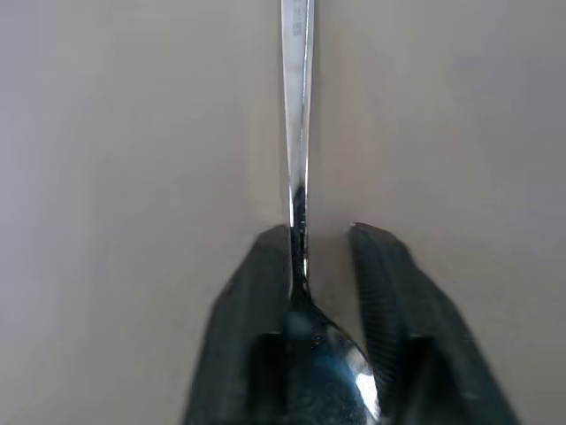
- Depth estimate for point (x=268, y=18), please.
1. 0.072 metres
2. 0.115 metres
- 2. 0.115 metres
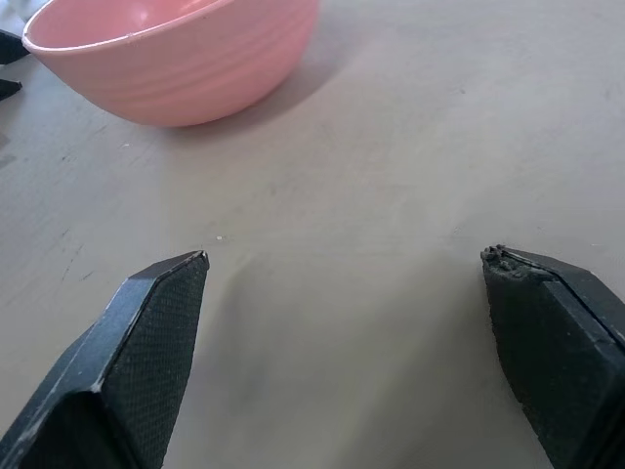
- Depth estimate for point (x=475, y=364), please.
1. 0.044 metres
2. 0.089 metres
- 2. 0.089 metres
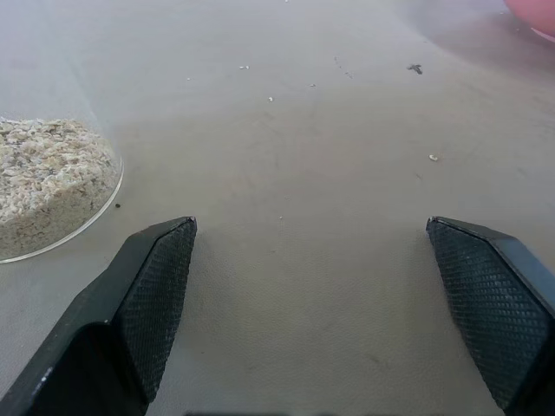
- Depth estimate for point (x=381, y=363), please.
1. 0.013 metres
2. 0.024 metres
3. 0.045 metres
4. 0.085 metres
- 4. 0.085 metres
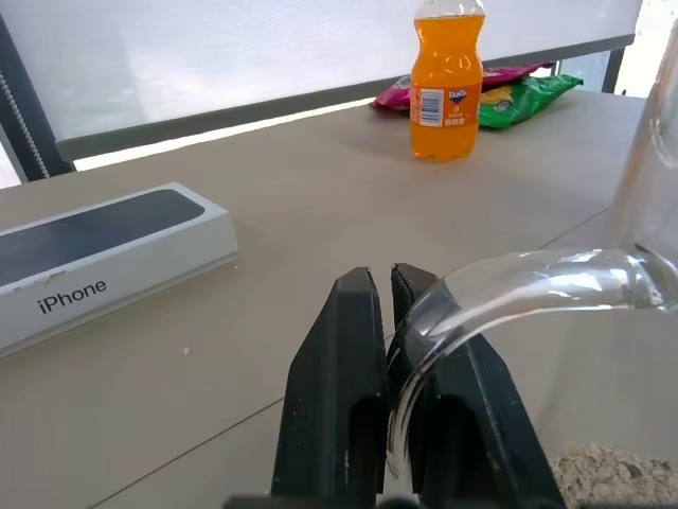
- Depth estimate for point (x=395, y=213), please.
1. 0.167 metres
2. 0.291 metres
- 2. 0.291 metres
